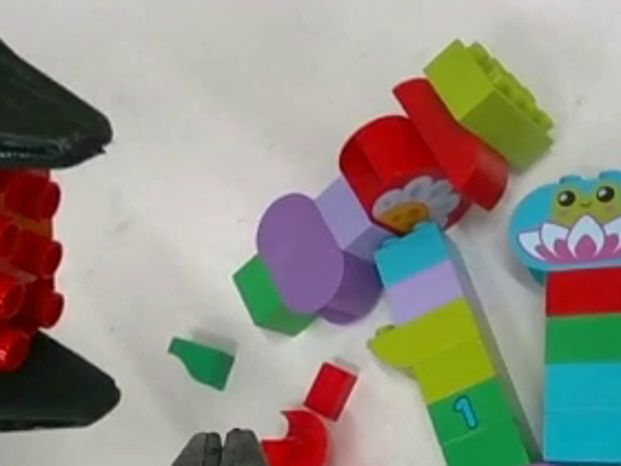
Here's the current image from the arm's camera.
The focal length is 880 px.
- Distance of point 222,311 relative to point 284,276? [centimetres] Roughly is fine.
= 7
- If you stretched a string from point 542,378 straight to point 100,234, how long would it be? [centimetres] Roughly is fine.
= 28
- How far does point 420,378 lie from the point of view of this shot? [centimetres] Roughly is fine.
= 37
